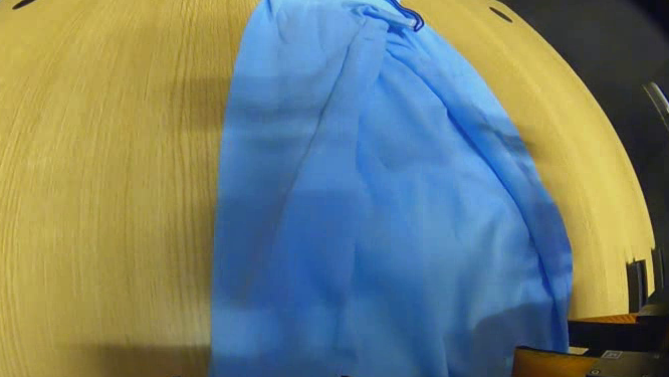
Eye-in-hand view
Q1. distance from camera to the point at column 266, row 369? [cm]
A1. 13.5 centimeters.

Q2. hey which is further back, the point at column 388, row 71 or the point at column 136, row 221
A2. The point at column 388, row 71.

Q3. Next: the table @ column 21, row 215 or the point at column 428, row 55, which is closer to the camera?
A3. The table @ column 21, row 215.

Q4. Depth reading at the shirt @ column 363, row 215? [cm]
A4. 19.2 centimeters.

